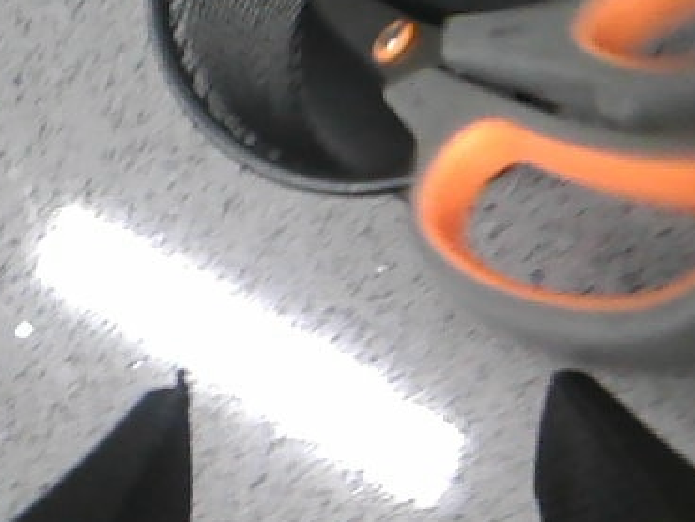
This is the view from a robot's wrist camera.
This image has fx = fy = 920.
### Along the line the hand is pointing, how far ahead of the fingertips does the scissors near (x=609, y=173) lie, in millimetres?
63 millimetres

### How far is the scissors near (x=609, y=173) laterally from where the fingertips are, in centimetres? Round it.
4 centimetres to the right

